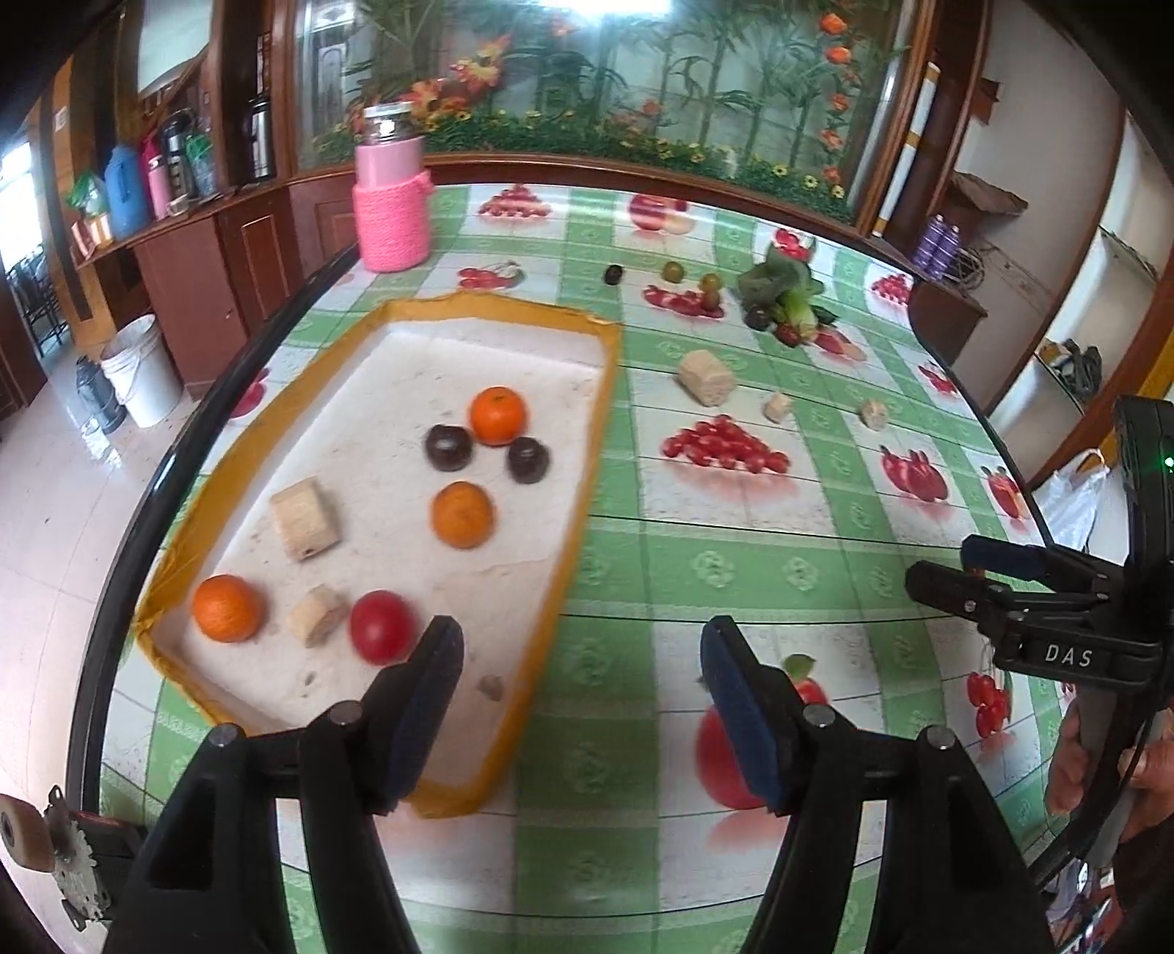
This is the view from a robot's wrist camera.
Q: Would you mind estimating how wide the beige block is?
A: 1.7 inches
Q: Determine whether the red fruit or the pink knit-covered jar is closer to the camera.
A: The red fruit
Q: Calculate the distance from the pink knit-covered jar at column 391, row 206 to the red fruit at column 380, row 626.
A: 15.3 inches
